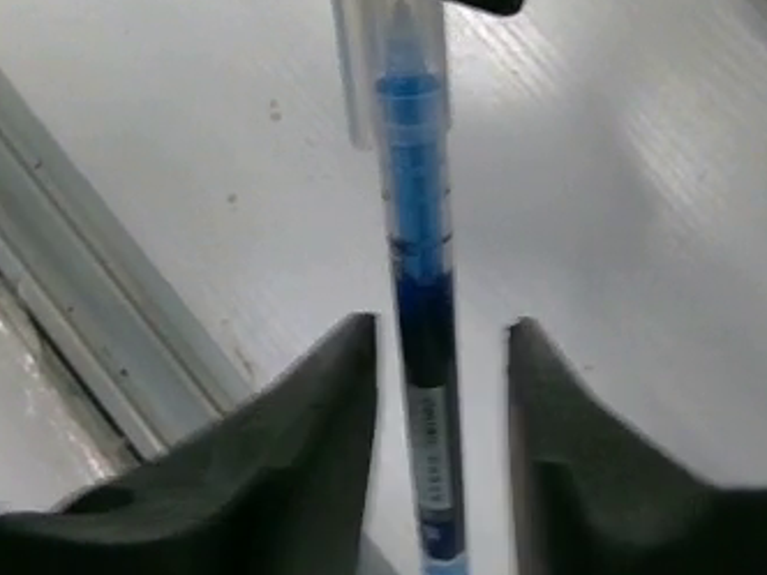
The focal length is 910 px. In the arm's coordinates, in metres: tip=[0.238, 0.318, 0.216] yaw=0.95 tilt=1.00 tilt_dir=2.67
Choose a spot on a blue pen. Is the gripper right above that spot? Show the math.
Blue pen: at (421, 296)
Spot straight below the gripper: (439, 336)
Gap right in the image ≈ 0.001 m
Gap up in the image ≈ 0.007 m
Image right, in the arm's axes = (cos(yaw), sin(yaw)) = (cos(0.95), sin(0.95)) = (0.582, 0.813)
Image up, in the arm's axes = (-sin(yaw), cos(yaw)) = (-0.813, 0.582)
Move = gap right · image right + gap up · image up = 0.001 · (0.582, 0.813) + 0.007 · (-0.813, 0.582) = (-0.005, 0.005) m
Target = tip + move = (0.238, 0.318) + (-0.005, 0.005) = (0.233, 0.323) m
Distance to move = √((-0.005)² + 0.005²) = 0.007 m
Lined up (within 0.02 m)? 0.007 < 0.02, so yes
